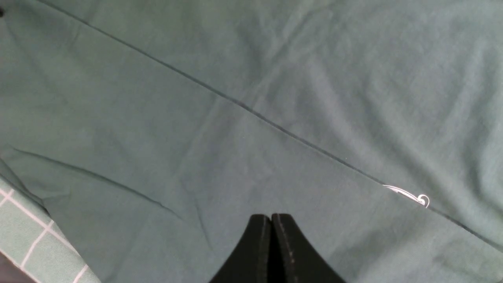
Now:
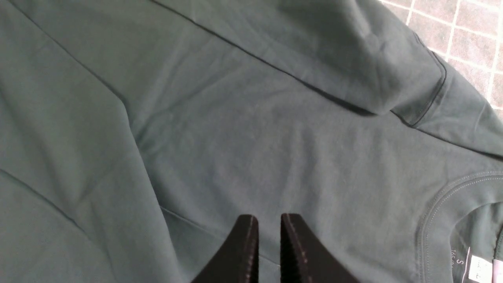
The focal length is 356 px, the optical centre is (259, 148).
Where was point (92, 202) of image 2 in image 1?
[243, 93]
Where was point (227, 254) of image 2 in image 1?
on the gripper
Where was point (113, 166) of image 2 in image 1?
[266, 61]
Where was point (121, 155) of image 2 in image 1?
[274, 50]
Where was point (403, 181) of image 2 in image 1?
out of view
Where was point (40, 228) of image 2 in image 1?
[194, 110]
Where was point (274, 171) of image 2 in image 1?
[440, 93]
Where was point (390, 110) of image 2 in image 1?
out of view
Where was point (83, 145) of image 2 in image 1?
[239, 35]
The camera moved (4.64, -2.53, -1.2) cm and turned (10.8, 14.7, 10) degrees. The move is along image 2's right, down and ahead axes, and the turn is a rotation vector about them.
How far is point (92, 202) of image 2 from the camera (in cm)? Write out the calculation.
Match in image 1: (243, 93)
Lens distortion: small
With the camera's turn undone = (243, 93) rotated by (-10.8, -14.7, -10) degrees = (145, 172)
Disparity in x = 145 - 92 = 53 px
Pixels from centre = 145 - 259 = -114 px
Depth = (focal length × move right - pixels from centre × move ahead) / disparity = (356 × 4.64 - (-114) × (-1.2)) / 53 = (1651.84 - 136.8) / 53 = 1515.04 / 53 = 28.6 cm
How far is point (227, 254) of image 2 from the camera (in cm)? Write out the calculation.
Match in image 1: it moves with the camera, so can't triangulate
Depth ≈ 8.8 cm
